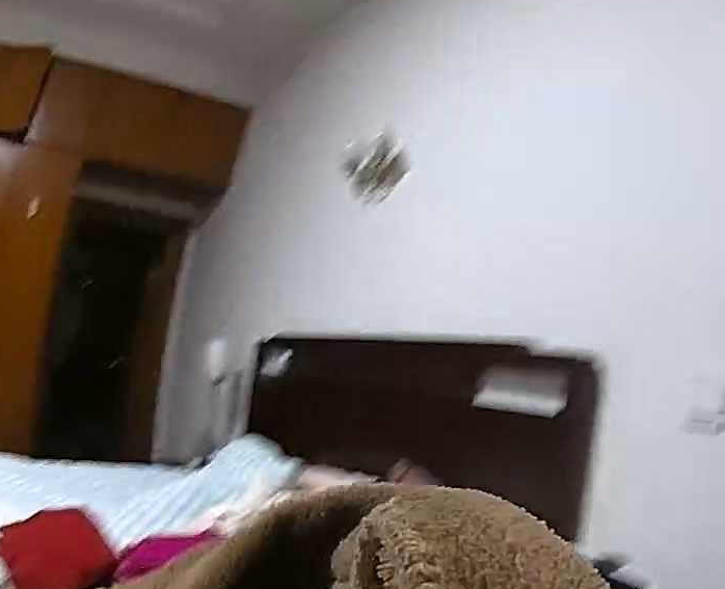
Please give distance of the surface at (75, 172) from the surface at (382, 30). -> 178 cm
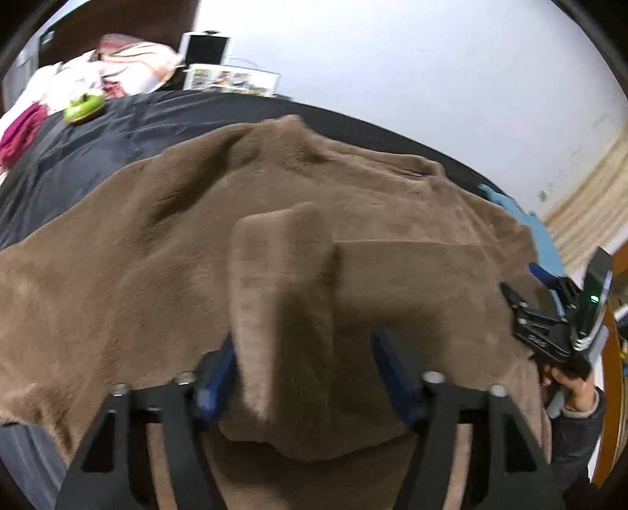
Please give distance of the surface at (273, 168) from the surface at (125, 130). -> 20 cm
